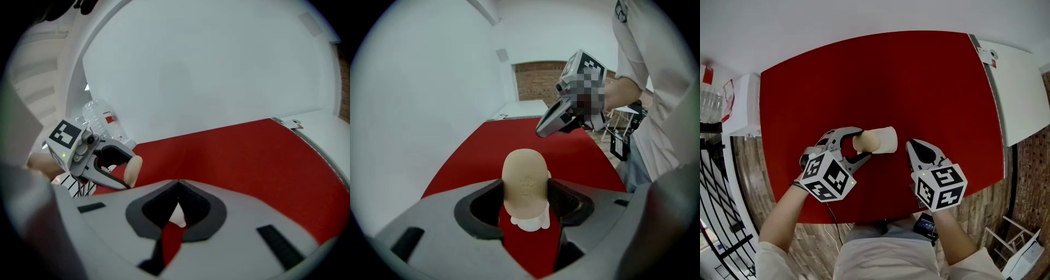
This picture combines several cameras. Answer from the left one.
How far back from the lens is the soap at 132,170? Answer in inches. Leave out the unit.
5.5

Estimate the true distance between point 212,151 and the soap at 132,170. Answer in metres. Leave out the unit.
0.329

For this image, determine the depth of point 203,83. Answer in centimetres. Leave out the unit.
41.6

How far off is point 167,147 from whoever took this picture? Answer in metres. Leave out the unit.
0.524

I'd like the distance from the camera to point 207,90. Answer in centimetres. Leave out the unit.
42.5

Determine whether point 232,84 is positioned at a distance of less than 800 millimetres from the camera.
yes

